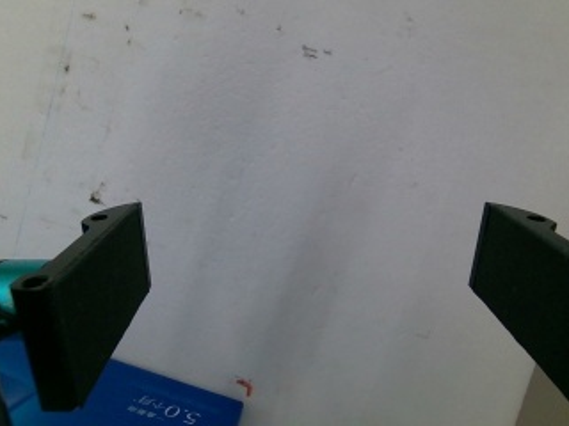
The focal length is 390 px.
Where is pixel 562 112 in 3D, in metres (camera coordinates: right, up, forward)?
(0.144, 0.052, 0.201)

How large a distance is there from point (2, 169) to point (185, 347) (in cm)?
14.8

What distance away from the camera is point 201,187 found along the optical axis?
0.213 m

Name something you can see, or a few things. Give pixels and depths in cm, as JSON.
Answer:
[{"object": "bare white sheet", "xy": [299, 160], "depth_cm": 21.0}, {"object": "blue box", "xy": [168, 402], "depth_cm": 19.7}]

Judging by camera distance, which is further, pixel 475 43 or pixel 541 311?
pixel 475 43

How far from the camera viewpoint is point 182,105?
0.212 meters

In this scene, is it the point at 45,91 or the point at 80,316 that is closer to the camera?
the point at 80,316

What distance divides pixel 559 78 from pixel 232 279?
7.94 inches

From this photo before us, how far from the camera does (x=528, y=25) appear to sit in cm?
20.1

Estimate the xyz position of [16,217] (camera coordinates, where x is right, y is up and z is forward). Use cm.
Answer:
(-15.6, -0.3, 21.9)

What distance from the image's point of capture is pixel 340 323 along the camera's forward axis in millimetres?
212

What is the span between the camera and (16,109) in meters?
0.218

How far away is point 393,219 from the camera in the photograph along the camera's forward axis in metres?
0.208

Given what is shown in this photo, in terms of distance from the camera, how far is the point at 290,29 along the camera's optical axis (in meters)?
0.208

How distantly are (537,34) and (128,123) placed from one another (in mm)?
222

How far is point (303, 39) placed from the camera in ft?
0.681

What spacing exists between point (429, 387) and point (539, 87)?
169mm

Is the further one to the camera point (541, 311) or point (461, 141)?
point (461, 141)
